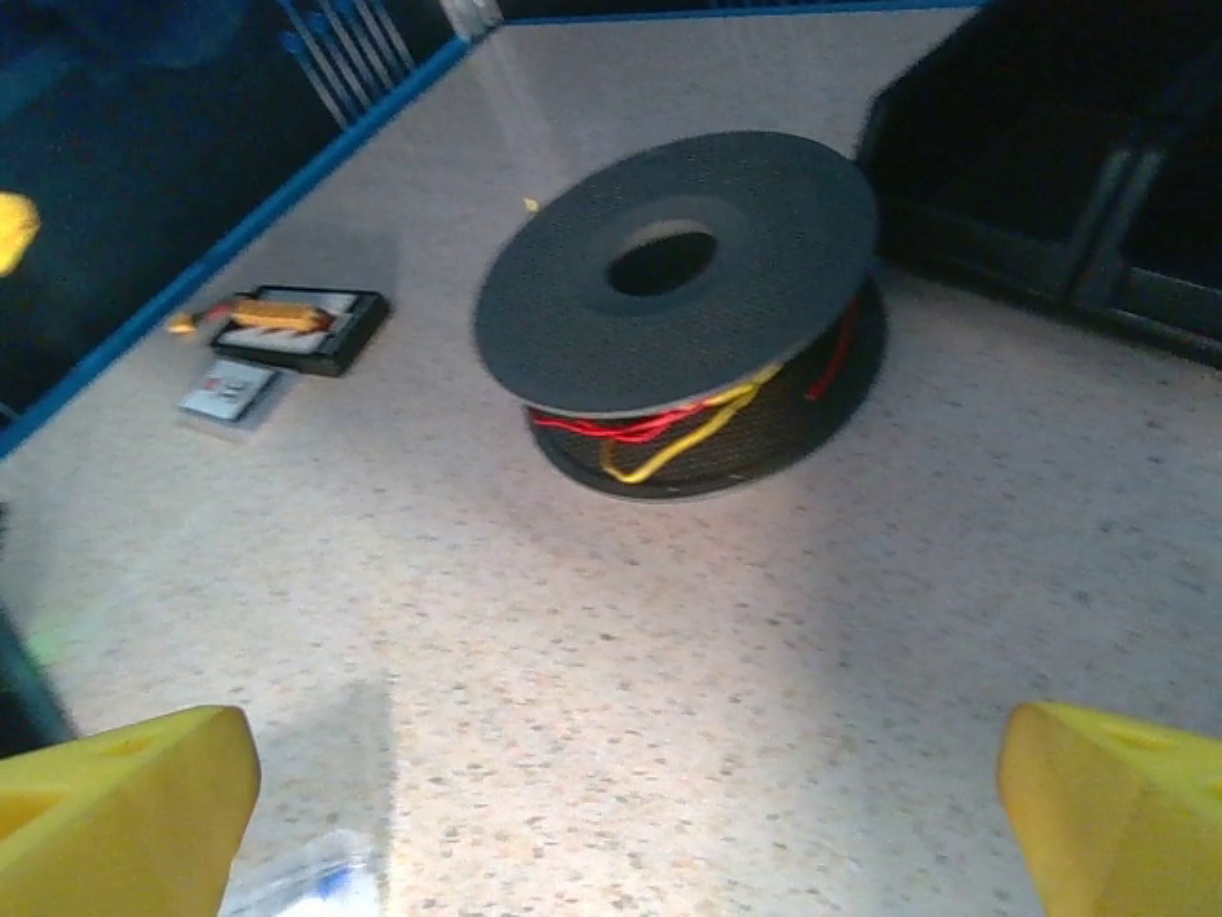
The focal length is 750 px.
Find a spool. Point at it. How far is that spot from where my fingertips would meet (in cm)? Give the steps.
Where the fingertips would meet: pixel (624, 744), depth: about 9.3 cm
Spool: pixel (684, 316), depth: about 32.4 cm
Ahead = object depth - fingertip depth = 32.4 - 9.3 = 23.1 cm
Right of the fingertips: about 2.9 cm
Down from the fingertips: about -10.0 cm
Straight-line distance = sqrt(ahead^2 + right^2 + down^2) = sqrt(23.1^2 + 2.9^2 + (-10.0)^2) = 25.3 cm
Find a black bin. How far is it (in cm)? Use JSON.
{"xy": [999, 151], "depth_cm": 41.8}
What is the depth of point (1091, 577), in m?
0.269
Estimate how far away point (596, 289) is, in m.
0.359
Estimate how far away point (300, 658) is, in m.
0.371
